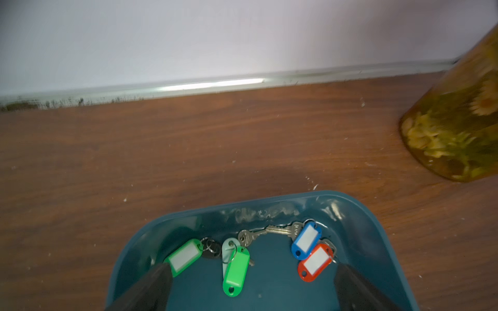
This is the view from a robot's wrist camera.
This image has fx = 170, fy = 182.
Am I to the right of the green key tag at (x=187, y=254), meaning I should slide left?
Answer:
yes
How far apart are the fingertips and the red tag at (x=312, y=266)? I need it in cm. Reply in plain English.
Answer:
Straight-line range from the fingertips to the red tag at (x=312, y=266): 14.1 cm.
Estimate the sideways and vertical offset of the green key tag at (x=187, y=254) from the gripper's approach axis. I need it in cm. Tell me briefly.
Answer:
Go 6.9 cm to the left and 8.1 cm down.
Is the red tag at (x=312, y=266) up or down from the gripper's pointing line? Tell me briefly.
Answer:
The gripper should go down.
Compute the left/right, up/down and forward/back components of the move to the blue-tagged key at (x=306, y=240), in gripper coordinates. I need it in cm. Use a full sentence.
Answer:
Move the gripper 6.9 cm to the right, 8.0 cm down and 8.9 cm forward.
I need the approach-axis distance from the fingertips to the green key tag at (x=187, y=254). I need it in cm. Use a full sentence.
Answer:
The remaining forward travel before the fingers are even with the green key tag at (x=187, y=254) is 7.1 cm.
